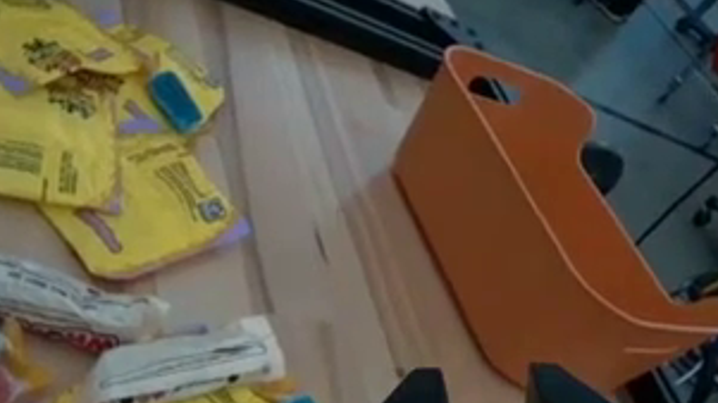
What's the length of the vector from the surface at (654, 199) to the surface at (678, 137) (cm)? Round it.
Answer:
~94 centimeters.
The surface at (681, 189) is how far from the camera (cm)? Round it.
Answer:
~351 centimeters.
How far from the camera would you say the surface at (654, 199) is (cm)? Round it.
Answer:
~325 centimeters.
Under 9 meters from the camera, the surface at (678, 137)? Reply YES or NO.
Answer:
YES.
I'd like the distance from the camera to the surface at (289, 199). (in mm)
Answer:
~409 millimeters.
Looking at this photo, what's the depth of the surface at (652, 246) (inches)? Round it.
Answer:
~114 inches.
